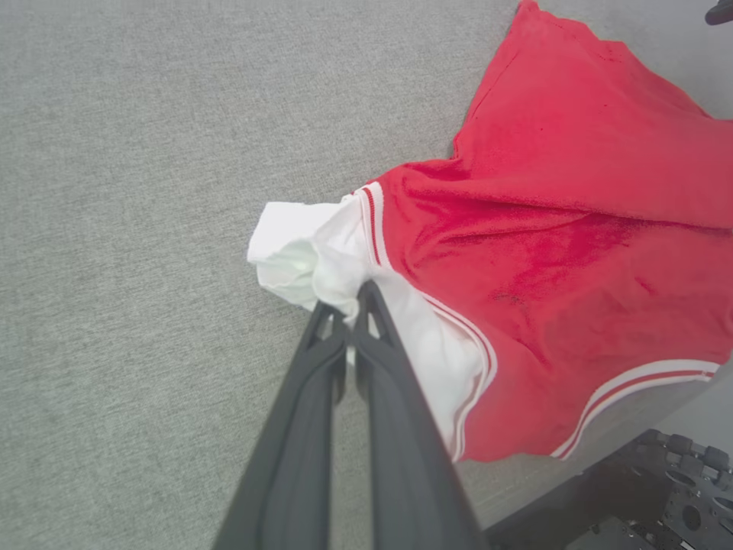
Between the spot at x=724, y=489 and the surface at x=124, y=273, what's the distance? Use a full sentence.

The distance separating the spot at x=724, y=489 and the surface at x=124, y=273 is roughly 59.9 cm.

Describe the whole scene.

A dark two-fingered gripper reaches in from the bottom of the view over a plain grey surface. A red garment-like piece of fabric with white striped trim and a white part lies on the right side. Some black mechanical equipment is partly visible in the lower right corner.

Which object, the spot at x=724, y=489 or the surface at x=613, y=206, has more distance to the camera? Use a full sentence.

Comparing the spot at x=724, y=489 with the surface at x=613, y=206, the object at greater depth is the spot at x=724, y=489.

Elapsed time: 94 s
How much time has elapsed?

The elapsed time is 94 seconds.

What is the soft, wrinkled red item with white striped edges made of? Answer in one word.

Fabric

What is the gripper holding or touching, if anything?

The gripper's tips are pinching the white part of the red and white fabric.

